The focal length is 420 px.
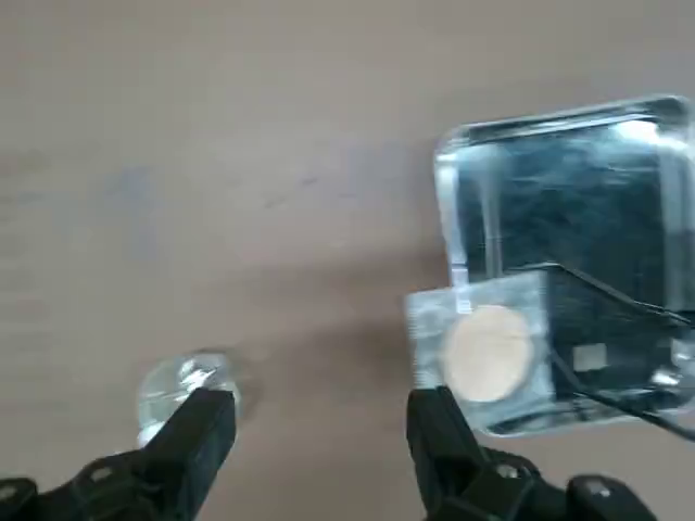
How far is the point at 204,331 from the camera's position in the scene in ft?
1.20

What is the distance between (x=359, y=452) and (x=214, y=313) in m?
0.18

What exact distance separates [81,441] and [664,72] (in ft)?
1.94

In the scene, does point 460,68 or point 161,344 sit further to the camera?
point 161,344

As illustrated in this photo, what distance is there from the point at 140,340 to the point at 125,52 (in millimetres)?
239

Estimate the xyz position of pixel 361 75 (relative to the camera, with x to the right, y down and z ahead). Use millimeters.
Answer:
(8, -153, 337)

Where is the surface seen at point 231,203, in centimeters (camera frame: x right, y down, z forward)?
(-9.9, -5.1, 35.1)

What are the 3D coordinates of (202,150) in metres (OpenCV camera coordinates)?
(-0.122, -0.095, 0.345)

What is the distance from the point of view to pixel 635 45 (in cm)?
33.4

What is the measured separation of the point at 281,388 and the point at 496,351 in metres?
0.19

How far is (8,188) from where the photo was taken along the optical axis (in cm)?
34.9

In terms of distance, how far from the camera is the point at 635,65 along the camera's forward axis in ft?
1.10

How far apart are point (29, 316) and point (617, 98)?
53.0 cm

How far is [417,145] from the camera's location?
345mm

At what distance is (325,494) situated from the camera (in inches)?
15.20

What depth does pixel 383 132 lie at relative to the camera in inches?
13.52

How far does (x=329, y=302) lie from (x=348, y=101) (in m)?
0.17

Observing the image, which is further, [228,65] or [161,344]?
[161,344]

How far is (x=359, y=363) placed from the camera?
1.211ft

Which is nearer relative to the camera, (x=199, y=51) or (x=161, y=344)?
(x=199, y=51)

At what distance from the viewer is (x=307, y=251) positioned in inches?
14.02
